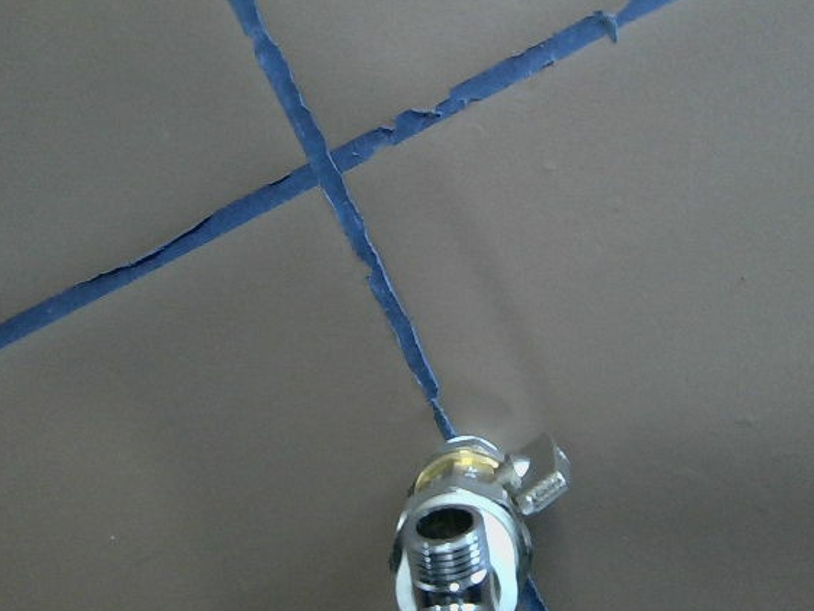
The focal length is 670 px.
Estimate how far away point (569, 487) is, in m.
0.273
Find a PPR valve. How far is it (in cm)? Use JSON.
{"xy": [464, 545], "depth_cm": 17.5}
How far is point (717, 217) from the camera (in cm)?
26.2
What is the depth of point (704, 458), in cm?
26.8
